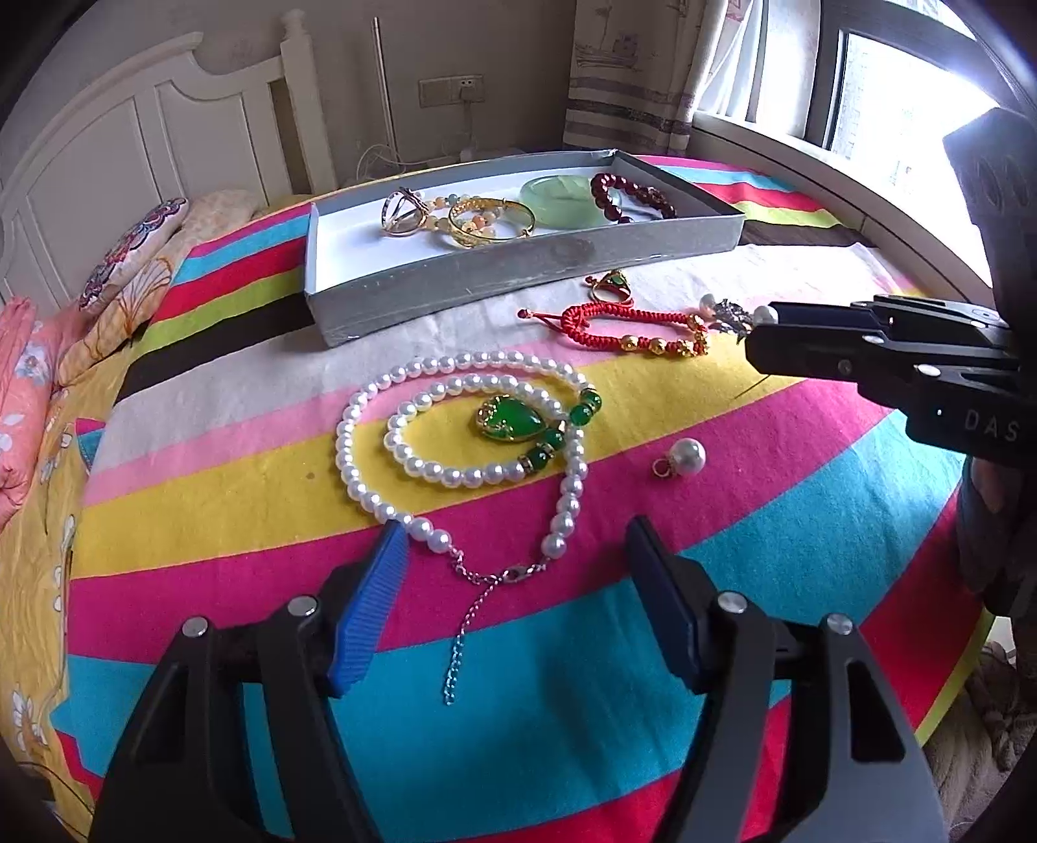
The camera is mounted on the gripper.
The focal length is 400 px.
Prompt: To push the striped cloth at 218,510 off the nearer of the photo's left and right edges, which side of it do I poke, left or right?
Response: Right

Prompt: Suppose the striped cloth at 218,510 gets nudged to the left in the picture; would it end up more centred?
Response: No

